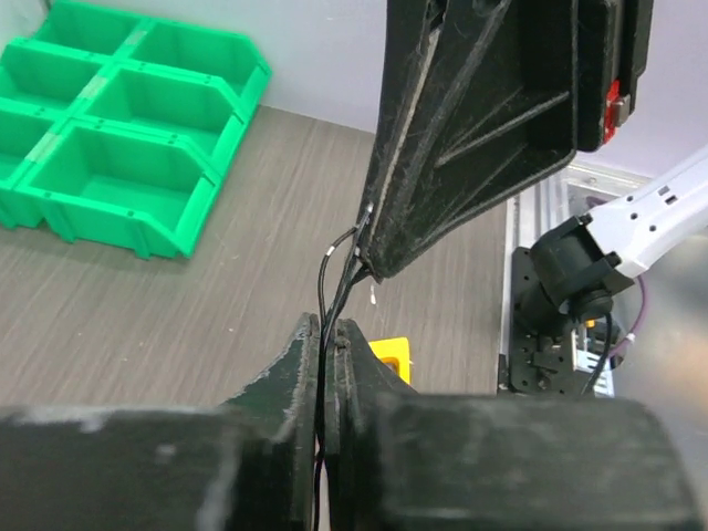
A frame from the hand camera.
- Please tell me whether the surface at x=422, y=86 or the surface at x=507, y=342 is farther from the camera.
= surface at x=507, y=342
- How far from the camera would you say the surface at x=437, y=99 is in centimeters? Digits only.
= 13.0
- I'm trying to figure out how much farther back the surface at x=342, y=120 is than the surface at x=20, y=231. Any idea in centimeters? Digits only.
= 18.7
- From the surface at x=686, y=408, how far is the surface at x=507, y=342 in centimeters? Digits only.
= 20.4
- Depth to the surface at x=414, y=229, please. In centimeters, please. Digits only.
= 14.5
- Give me the range from the camera to the surface at x=686, y=408. In centimeters, please. Digits only.
= 53.3
